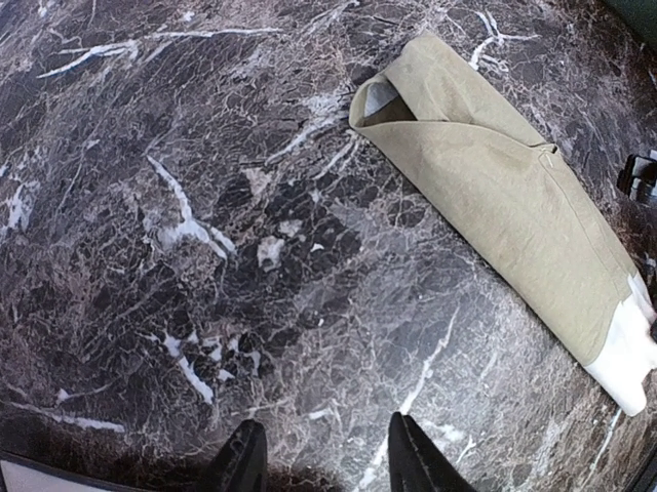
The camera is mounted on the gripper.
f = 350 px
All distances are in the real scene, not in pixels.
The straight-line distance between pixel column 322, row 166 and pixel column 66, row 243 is 5.7 in.
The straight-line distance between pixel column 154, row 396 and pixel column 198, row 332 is 1.7 in.
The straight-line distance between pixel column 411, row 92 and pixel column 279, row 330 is 5.1 in.
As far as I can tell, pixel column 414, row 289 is 6.7 in from the camera.
